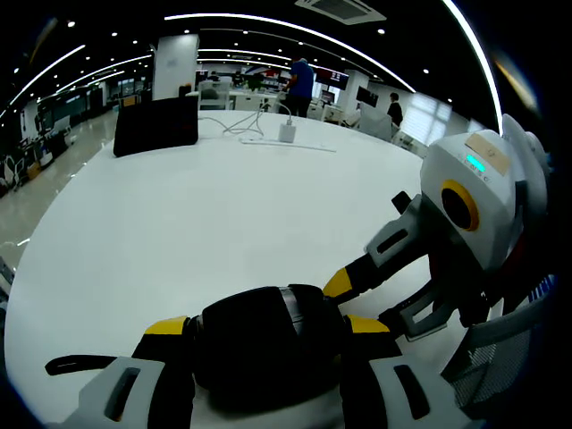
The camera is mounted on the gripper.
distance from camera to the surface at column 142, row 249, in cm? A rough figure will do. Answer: I'd say 17 centimeters.
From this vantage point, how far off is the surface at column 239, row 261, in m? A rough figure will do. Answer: Close to 0.19 meters.
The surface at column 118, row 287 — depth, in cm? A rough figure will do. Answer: I'd estimate 13 centimeters.
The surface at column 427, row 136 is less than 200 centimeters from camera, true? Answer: No
